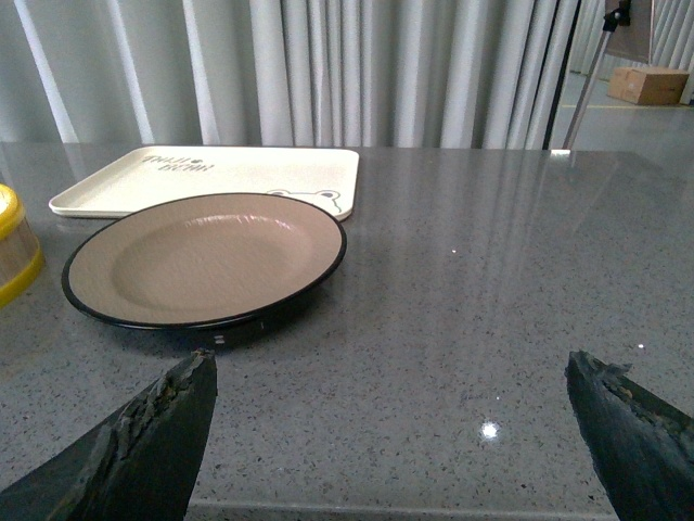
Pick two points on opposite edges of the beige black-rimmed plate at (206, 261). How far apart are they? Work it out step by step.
True span ≈ 21.7 cm
Edges: (62, 275), (345, 247)
Span in pixels = √((345 − 62)² + (275 − 247)²) = 284 px
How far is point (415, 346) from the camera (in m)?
0.326
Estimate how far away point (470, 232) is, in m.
0.494
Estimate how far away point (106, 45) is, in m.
0.765
